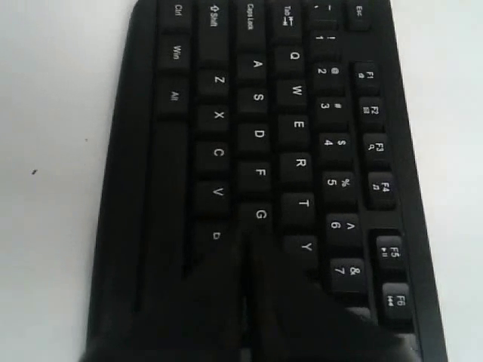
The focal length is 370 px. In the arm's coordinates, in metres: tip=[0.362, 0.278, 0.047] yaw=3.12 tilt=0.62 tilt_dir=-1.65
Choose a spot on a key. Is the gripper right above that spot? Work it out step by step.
Key: at (213, 30)
Spot straight below the gripper: (238, 269)
Offset right in the image ≈ -0.014 m
Offset up in the image ≈ 0.116 m
Image right, in the arm's axes = (cos(yaw), sin(yaw)) = (cos(3.12), sin(3.12)) = (-1.000, 0.022)
Image up, in the arm's axes = (-sin(yaw), cos(yaw)) = (-0.022, -1.000)
Move = offset right × image right + offset up × image up = -0.014 × (-1.000, 0.022) + 0.116 × (-0.022, -1.000) = (0.011, -0.116) m
New position = tip + move = (0.362, 0.278) + (0.011, -0.116) = (0.373, 0.162) m
Length of the move = √(0.011² + (-0.116)²) = 0.117 m
Lined up (within 0.02 m)? 0.117 ≥ 0.02, so no
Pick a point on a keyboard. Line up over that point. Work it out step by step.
Keyboard: at (260, 113)
Spot straight below the gripper: (238, 269)
Offset right in the image ≈ 0.009 m
Offset up in the image ≈ 0.071 m
Image right, in the arm's axes = (cos(yaw), sin(yaw)) = (cos(3.12), sin(3.12)) = (-1.000, 0.022)
Image up, in the arm's axes = (-sin(yaw), cos(yaw)) = (-0.022, -1.000)
Move = offset right × image right + offset up × image up = 0.009 × (-1.000, 0.022) + 0.071 × (-0.022, -1.000) = (-0.011, -0.071) m
New position = tip + move = (0.362, 0.278) + (-0.011, -0.071) = (0.351, 0.207) m
Length of the move = √((-0.011)² + (-0.071)²) = 0.072 m
Lined up already (within 0.02 m)? 0.072 ≥ 0.02, so no
